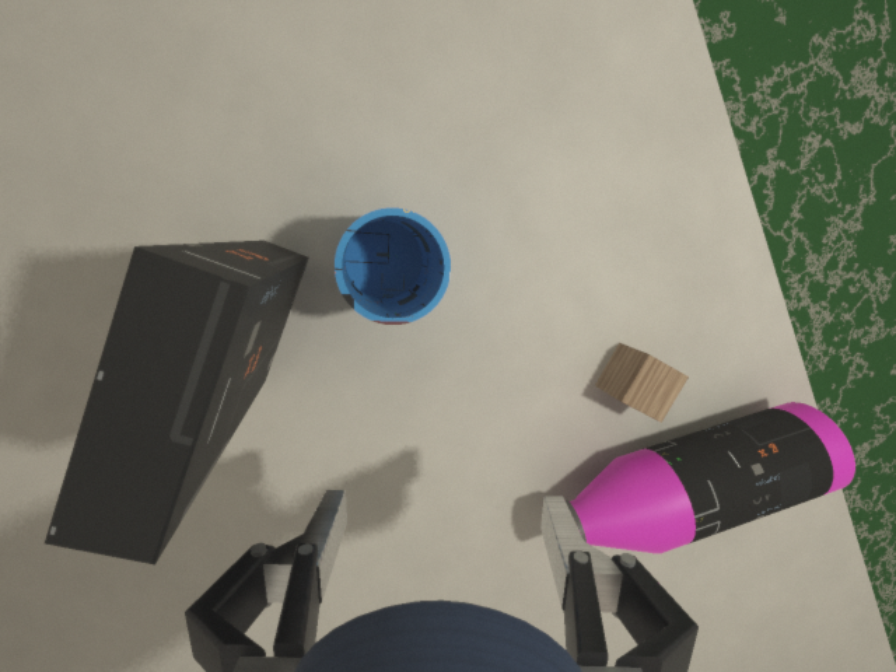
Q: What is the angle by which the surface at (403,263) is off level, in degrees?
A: 0 deg
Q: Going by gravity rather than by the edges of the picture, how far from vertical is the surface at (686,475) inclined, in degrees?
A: 39 deg
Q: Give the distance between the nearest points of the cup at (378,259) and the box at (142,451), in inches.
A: 0.6 inches
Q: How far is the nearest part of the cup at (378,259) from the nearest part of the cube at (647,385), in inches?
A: 5.0 inches
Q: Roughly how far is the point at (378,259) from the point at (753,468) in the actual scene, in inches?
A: 9.4 inches
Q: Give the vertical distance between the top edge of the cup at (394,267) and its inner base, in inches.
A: 2.4 inches
